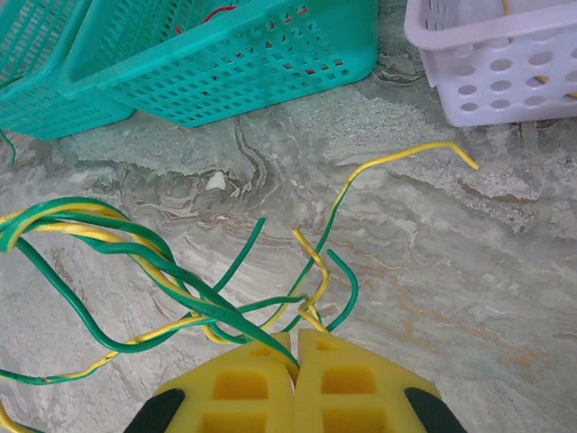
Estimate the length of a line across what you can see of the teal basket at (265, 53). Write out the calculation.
Real span ~ 24.1 cm
Edge pixels: (66, 63), (374, 63)
Span in the image = 374 - 66 = 308 px
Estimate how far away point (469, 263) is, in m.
0.18
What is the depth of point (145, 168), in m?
0.36
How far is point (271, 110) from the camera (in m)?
0.30
